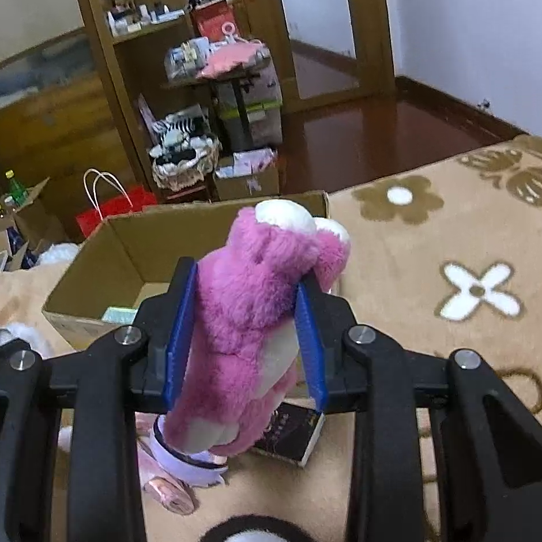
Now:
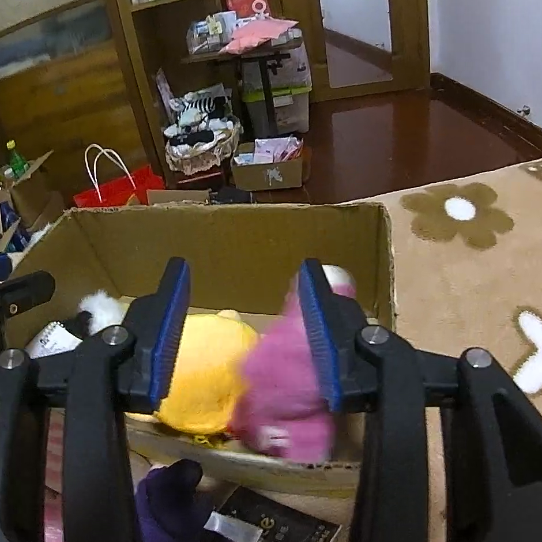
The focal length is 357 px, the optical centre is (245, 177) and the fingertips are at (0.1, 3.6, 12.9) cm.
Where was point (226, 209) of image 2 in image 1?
[226, 203]
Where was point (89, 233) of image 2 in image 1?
[120, 235]
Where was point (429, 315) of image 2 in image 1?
[372, 272]
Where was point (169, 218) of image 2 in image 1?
[182, 217]
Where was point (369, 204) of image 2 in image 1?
[315, 194]
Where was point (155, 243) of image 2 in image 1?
[169, 244]
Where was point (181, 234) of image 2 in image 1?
[190, 234]
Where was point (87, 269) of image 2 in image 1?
[116, 271]
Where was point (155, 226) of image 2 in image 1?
[170, 227]
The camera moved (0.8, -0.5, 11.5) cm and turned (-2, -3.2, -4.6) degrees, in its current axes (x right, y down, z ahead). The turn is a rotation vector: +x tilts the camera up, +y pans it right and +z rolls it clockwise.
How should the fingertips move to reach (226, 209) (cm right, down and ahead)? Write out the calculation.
In image 1: (226, 203)
Lens distortion: too large to triangulate
Depth ≈ 22.0 cm
Right of the camera = (x - centre x) × depth / focal length = (226 - 245) × 22.0 / 357 = -1.2 cm
Down from the camera = (y - centre y) × depth / focal length = (209 - 177) × 22.0 / 357 = 2.0 cm
From the fingertips = (right, down, depth) - fingertips = (-1.2, 2.0, 22.0) - (0.1, 3.6, 12.9) = (-1.3, -1.6, 9.1) cm
Would closing now pinch that exact spot? no
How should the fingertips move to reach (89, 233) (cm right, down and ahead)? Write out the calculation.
In image 1: (120, 235)
Lens distortion: too large to triangulate
Depth ≈ 27.6 cm
Right of the camera ≈ -13.1 cm
Down from the camera ≈ 4.7 cm
From the fingertips = (right, down, depth) - fingertips = (-13.1, 4.7, 27.6) - (0.1, 3.6, 12.9) = (-13.2, 1.1, 14.7) cm
Would closing now pinch that exact spot? no
